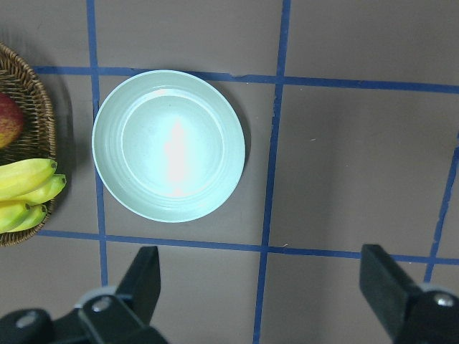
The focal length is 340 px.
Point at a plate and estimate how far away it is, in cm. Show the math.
Location: (169, 148)
Opposite edges: (92, 146), (244, 146)
Apparent size = 244 − 92 = 152 px
Physical size ≈ 19.4 cm
Depth = focal length × physical size / apparent size = 340 × 19.4 / 152 = 43.4 cm
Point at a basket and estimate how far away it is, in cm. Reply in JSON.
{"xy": [19, 82], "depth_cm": 43.1}
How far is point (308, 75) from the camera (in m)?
0.42
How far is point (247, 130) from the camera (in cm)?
44.1
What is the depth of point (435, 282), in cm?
48.6
